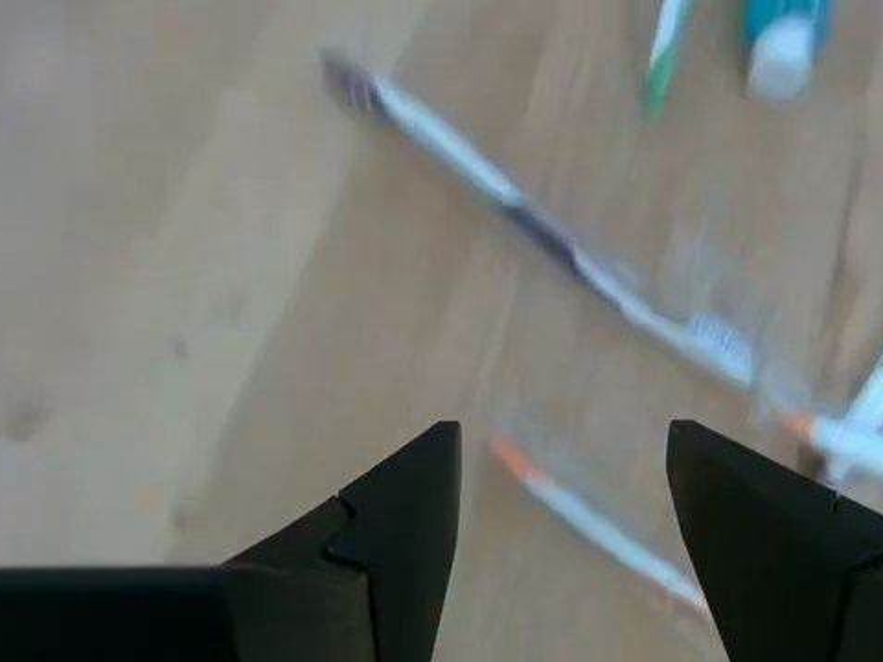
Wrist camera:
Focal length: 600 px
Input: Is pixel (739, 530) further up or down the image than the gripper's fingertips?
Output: down
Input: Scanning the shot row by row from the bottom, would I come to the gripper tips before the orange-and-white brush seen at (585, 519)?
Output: no
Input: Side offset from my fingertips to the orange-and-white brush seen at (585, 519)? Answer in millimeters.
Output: right 15
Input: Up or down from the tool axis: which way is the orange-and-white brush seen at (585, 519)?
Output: down
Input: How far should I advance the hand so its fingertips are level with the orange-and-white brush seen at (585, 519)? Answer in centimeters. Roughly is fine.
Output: 6
